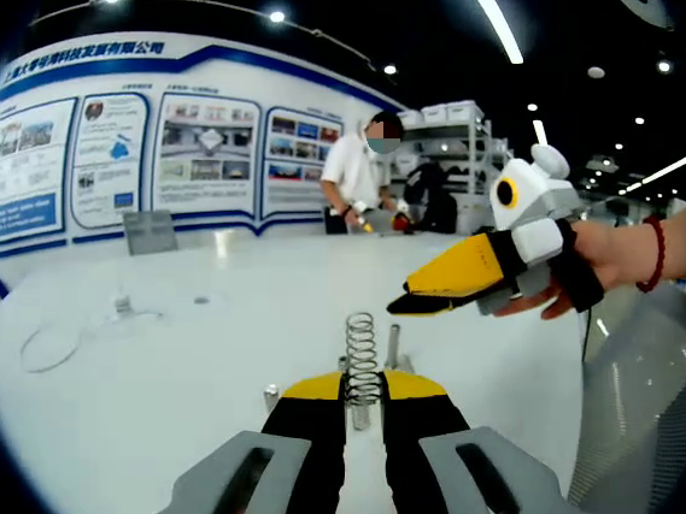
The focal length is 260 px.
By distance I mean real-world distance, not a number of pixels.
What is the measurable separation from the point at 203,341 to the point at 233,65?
96.52 inches

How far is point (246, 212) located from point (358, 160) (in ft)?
3.94

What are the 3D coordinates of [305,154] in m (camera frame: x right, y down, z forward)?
(-0.396, -1.059, 2.490)

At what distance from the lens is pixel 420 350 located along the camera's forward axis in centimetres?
32.8

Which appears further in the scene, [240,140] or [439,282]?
[240,140]

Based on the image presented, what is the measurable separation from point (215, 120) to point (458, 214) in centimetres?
242.8

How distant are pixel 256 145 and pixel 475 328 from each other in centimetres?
231.3

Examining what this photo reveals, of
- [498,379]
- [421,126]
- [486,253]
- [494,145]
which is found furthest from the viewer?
[494,145]

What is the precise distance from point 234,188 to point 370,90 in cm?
221.4

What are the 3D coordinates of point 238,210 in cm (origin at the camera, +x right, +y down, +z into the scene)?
(-94.9, -41.8, 214.9)

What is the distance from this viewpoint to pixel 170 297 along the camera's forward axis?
44.7cm

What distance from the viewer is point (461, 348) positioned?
32.5 cm

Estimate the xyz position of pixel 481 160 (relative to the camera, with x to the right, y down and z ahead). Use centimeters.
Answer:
(171.8, -120.4, 269.5)

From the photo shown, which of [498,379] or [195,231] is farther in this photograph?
[195,231]

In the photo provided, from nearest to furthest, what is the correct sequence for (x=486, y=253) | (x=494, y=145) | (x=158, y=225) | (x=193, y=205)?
(x=486, y=253), (x=158, y=225), (x=193, y=205), (x=494, y=145)

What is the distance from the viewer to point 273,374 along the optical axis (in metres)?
0.27

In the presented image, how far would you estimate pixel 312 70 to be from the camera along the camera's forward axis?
224.5cm

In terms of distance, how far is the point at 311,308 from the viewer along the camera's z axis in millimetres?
462

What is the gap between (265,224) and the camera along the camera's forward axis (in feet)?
7.80

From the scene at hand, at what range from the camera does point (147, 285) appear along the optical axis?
49.1 centimetres

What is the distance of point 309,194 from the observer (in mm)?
2641

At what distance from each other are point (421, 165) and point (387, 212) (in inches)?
38.39

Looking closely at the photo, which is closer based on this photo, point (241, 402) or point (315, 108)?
point (241, 402)
